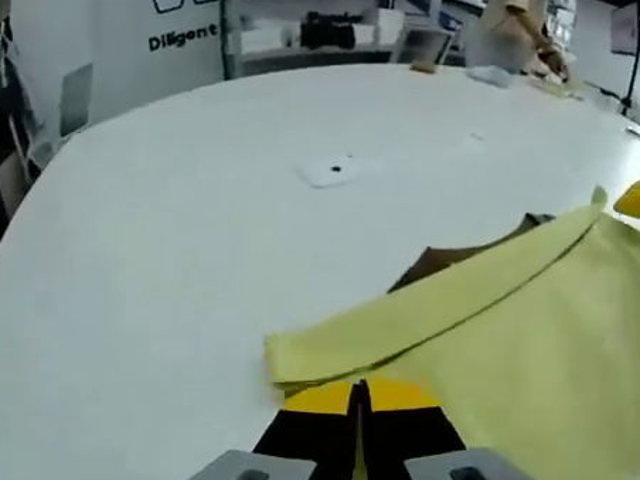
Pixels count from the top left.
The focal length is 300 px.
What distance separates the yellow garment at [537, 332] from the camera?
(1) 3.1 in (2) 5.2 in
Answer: 2
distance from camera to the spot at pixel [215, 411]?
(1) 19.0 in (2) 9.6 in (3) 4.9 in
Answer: 3
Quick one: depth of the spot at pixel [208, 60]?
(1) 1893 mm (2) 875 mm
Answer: 1
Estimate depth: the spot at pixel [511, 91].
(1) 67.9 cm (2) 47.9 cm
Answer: 1
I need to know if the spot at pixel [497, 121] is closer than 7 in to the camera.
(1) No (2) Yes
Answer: 1
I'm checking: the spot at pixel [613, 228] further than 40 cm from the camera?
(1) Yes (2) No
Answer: 2
